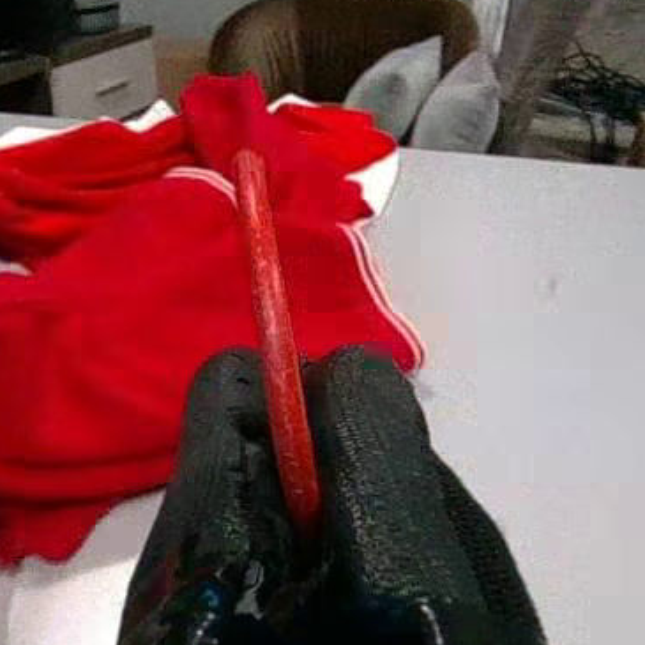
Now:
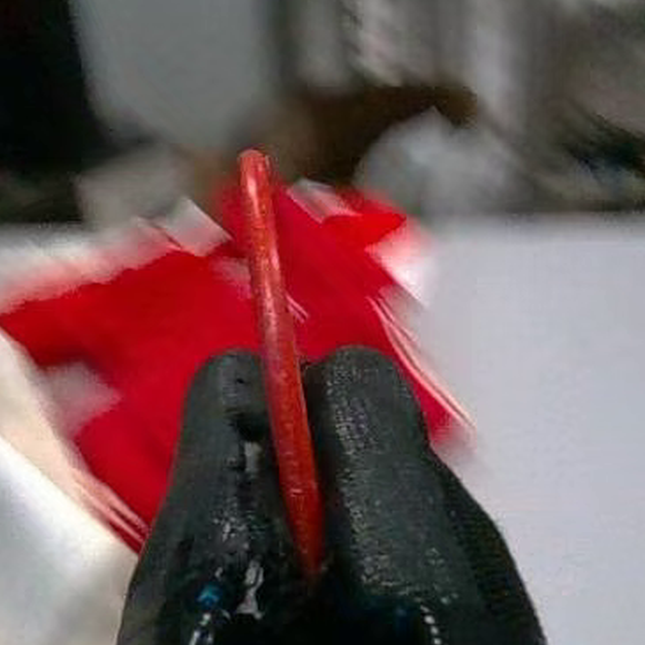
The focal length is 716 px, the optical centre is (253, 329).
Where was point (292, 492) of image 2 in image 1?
on the gripper
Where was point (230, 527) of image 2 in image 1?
on the gripper
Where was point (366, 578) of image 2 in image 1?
on the gripper
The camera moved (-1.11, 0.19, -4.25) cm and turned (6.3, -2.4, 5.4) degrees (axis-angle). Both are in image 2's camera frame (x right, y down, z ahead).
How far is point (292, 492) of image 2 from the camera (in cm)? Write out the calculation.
Same point in image 1: it moves with the camera, so can't triangulate
Estimated depth ≈ 6.4 cm
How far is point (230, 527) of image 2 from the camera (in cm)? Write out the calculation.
Same point in image 1: it moves with the camera, so can't triangulate
Estimated depth ≈ 6.0 cm
